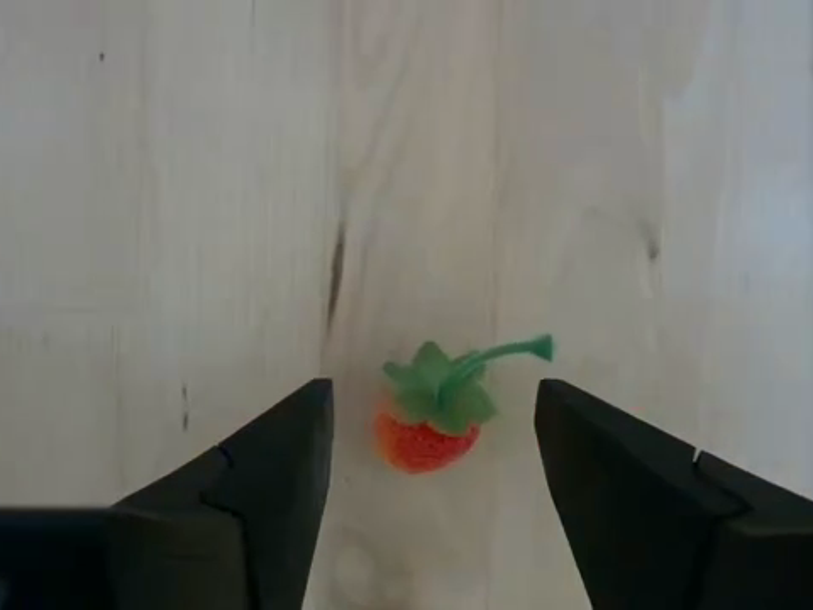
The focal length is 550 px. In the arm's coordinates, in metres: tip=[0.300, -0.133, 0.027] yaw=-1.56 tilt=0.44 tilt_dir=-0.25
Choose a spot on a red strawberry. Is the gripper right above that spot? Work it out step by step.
Red strawberry: at (429, 421)
Going straight down, the gripper lands at: (396, 394)
Gap right in the image ≈ 0.008 m
Gap up in the image ≈ -0.006 m
Image right, in the arm's axes = (cos(yaw), sin(yaw)) = (cos(-1.56), sin(-1.56)) = (0.011, -1.000)
Image up, in the arm's axes = (-sin(yaw), cos(yaw)) = (1.000, 0.011)
Move = gap right × image right + gap up × image up = 0.008 × (0.011, -1.000) + (-0.006) × (1.000, 0.011) = (-0.006, -0.008) m
New position = tip + move = (0.300, -0.133) + (-0.006, -0.008) = (0.294, -0.141) m
Distance to move = √((-0.006)² + (-0.008)²) = 0.010 m
Lined up (within 0.02 m)? 0.010 < 0.02, so yes
